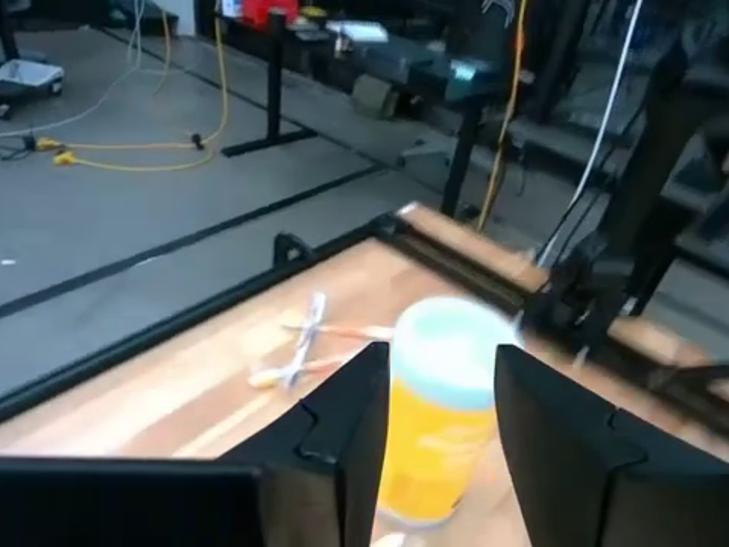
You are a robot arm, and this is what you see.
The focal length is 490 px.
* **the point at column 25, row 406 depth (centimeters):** 53.0
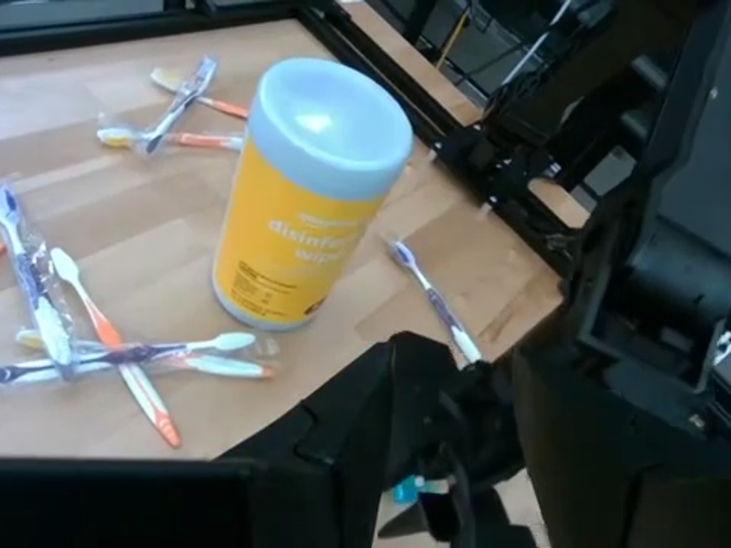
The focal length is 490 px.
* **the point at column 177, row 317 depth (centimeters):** 43.0
